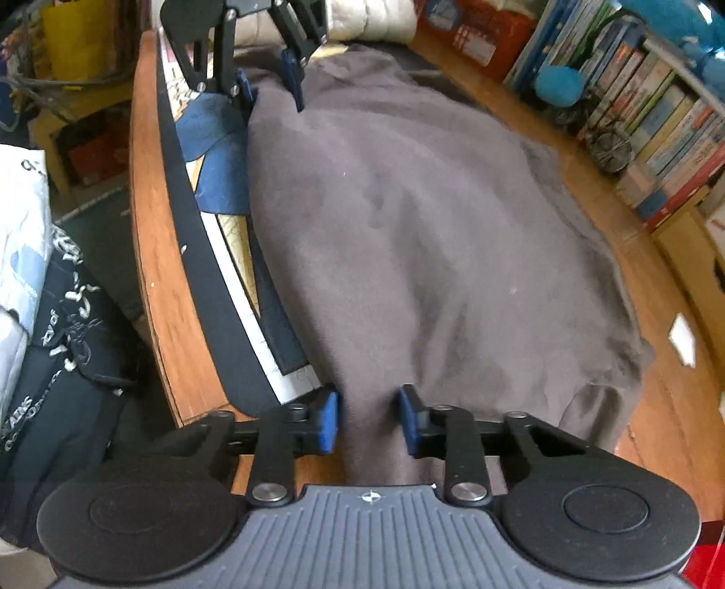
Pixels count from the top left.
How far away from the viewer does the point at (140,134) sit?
The depth is 10 inches.
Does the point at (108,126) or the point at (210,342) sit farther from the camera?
The point at (108,126) is further away.
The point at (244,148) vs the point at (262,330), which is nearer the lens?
The point at (262,330) is closer.
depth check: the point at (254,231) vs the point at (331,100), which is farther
Probably the point at (331,100).
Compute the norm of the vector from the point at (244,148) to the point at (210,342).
Around 7 inches.
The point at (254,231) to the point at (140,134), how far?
Approximately 8 inches.
